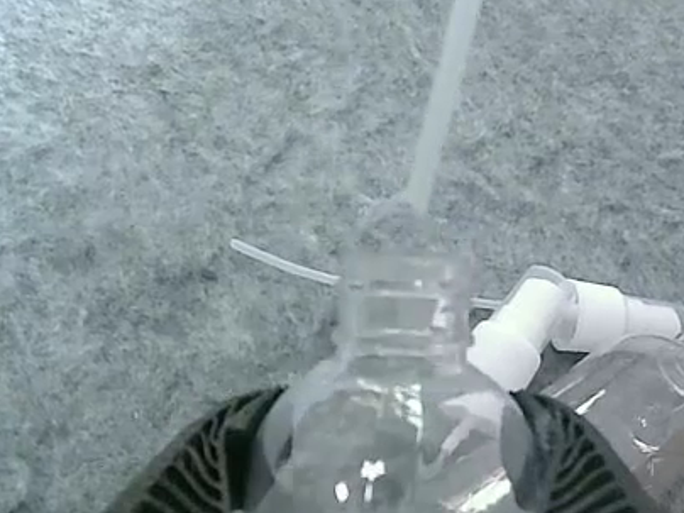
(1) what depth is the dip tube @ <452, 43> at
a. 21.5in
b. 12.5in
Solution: b.
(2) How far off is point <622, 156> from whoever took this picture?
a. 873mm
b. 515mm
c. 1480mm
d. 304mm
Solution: d.
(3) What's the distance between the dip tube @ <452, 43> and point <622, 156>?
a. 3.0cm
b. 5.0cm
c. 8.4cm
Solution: c.
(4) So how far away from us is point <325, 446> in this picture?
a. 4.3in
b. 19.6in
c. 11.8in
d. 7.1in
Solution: a.
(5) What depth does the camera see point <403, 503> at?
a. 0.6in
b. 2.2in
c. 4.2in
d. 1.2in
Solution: c.
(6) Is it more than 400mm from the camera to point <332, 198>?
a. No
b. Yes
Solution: a.
